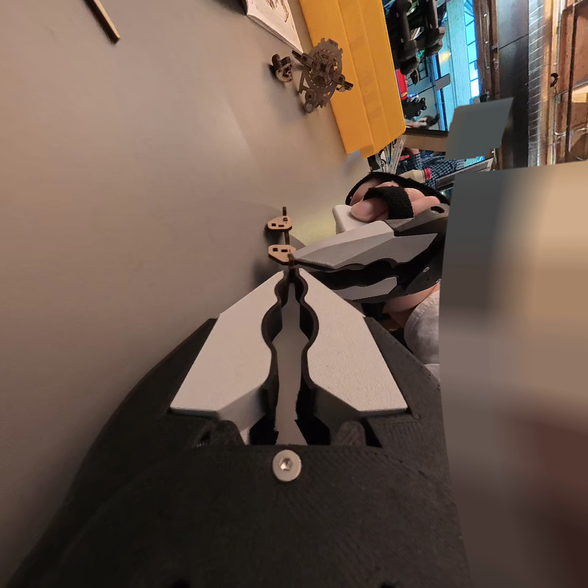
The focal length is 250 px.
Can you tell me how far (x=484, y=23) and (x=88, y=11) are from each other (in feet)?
23.411

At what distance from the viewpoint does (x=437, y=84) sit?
192.17 inches

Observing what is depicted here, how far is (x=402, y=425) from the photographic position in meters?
0.061

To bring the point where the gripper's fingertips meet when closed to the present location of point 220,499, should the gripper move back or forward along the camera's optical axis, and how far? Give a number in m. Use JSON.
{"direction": "back", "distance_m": 0.107}

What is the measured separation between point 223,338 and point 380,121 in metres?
0.470

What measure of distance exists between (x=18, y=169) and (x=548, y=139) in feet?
22.917

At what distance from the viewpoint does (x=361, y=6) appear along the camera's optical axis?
337 mm

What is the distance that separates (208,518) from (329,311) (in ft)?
0.233

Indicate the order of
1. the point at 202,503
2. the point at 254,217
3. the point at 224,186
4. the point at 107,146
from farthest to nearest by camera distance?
1. the point at 254,217
2. the point at 224,186
3. the point at 107,146
4. the point at 202,503

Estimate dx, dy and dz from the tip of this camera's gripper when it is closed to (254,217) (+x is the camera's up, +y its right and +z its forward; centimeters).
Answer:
(4.0, -2.8, 2.3)

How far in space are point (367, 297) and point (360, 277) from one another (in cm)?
2.3

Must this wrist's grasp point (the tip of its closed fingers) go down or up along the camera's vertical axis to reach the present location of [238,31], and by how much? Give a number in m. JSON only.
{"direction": "up", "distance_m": 0.199}

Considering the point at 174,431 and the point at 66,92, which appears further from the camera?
the point at 66,92

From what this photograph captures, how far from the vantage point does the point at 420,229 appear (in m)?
0.159

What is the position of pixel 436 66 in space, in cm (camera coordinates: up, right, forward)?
(444.9, 278.3, 482.6)

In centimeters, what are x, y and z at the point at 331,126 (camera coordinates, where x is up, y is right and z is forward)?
(27.7, 6.2, 40.7)

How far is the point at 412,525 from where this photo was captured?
42 mm

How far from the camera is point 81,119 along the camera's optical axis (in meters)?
0.092

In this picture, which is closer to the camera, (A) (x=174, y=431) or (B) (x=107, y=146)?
(A) (x=174, y=431)

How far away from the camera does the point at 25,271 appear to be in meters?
0.073

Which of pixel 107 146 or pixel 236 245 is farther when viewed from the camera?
pixel 236 245

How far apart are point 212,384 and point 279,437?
0.113m

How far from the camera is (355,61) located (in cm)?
37.4

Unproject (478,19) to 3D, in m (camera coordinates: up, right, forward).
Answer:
(4.828, 3.247, 4.333)

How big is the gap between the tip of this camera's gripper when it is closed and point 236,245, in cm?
3.9

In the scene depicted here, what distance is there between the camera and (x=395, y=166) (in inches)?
52.24

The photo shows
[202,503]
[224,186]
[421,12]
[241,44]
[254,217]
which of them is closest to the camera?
[202,503]
